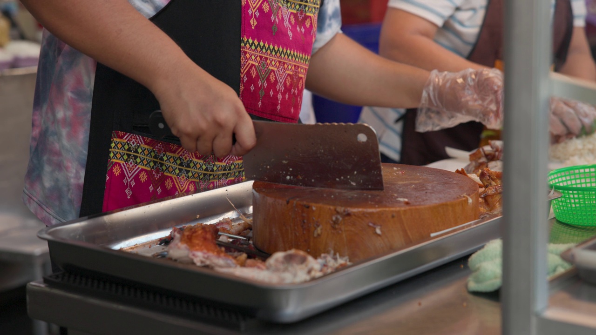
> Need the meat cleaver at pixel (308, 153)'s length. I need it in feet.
Approximately 1.0 feet.
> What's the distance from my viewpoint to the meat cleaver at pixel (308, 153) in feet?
Approximately 4.1 feet.
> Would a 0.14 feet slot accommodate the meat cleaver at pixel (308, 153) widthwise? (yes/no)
No.
